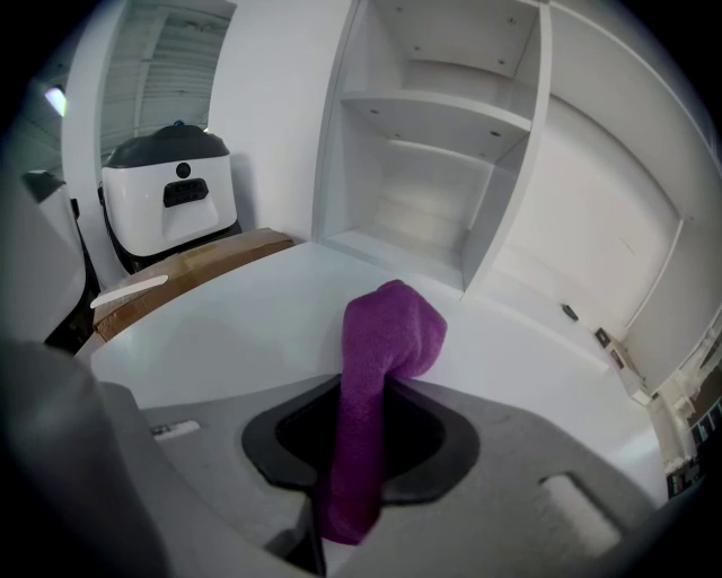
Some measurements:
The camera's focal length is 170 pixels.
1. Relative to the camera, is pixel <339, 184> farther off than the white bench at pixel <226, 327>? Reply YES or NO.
YES
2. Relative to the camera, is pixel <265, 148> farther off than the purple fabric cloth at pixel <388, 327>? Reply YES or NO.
YES
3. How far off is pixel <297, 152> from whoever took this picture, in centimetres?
48.5 centimetres
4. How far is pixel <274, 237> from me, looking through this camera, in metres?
0.524 metres
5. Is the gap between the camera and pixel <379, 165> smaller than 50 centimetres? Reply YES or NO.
YES
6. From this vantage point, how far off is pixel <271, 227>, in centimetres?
71.2 centimetres
